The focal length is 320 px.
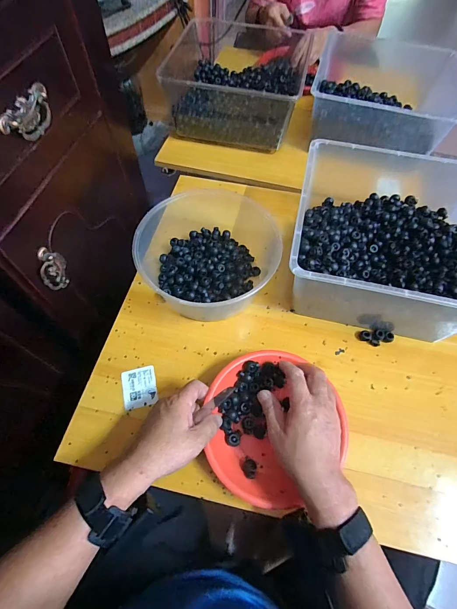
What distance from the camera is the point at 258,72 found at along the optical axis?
0.798 m

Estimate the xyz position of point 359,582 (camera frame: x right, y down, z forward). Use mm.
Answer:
(123, 260, 299)

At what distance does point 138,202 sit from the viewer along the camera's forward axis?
0.705m

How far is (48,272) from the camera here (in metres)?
0.502

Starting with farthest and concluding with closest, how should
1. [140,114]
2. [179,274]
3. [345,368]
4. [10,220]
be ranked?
[140,114] > [179,274] > [345,368] > [10,220]

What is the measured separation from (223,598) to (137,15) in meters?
1.269

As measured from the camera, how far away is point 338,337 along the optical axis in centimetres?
52.7

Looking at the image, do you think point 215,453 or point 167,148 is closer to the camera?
point 215,453

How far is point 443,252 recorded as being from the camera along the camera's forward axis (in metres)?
0.527

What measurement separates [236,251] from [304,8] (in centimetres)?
90.1

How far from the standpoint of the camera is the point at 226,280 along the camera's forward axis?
0.553m

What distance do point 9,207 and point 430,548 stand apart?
67.3cm

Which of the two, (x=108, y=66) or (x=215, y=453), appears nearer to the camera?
(x=215, y=453)

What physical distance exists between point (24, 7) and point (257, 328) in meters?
0.491

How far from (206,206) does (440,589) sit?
1.007 meters

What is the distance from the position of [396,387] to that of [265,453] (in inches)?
8.92

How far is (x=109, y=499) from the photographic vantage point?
1.062ft

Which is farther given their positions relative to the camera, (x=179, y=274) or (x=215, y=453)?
(x=179, y=274)

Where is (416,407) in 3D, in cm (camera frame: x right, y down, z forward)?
(27.7, 15.3, 47.2)

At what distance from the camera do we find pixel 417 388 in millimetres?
486

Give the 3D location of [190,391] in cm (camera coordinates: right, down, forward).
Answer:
(-4.8, 11.2, 40.8)

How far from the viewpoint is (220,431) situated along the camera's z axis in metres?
0.440

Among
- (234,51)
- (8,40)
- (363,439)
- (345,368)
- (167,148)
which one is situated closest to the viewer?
(8,40)
